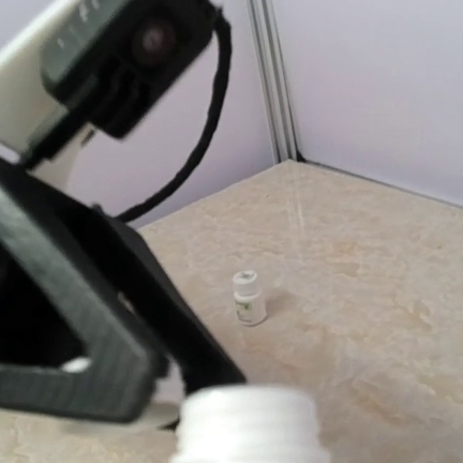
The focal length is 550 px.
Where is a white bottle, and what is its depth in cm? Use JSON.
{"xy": [251, 310], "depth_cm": 54.8}
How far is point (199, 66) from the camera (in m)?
0.85
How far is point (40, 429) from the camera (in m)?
0.48
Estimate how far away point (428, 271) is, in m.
0.58
